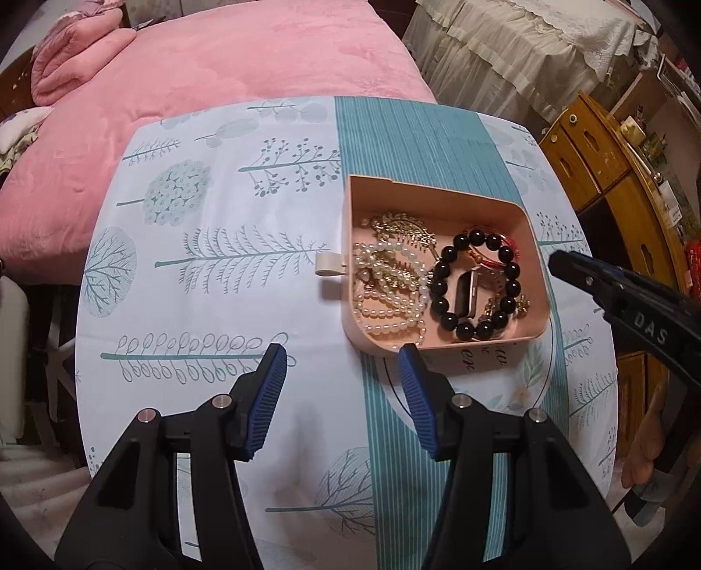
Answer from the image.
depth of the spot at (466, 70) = 106.4 cm
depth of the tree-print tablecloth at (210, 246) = 23.7 cm
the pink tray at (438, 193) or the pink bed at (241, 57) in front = the pink tray
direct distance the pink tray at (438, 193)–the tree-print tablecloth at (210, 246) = 22.1 cm
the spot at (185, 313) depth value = 21.2 cm
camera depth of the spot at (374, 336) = 22.4 cm
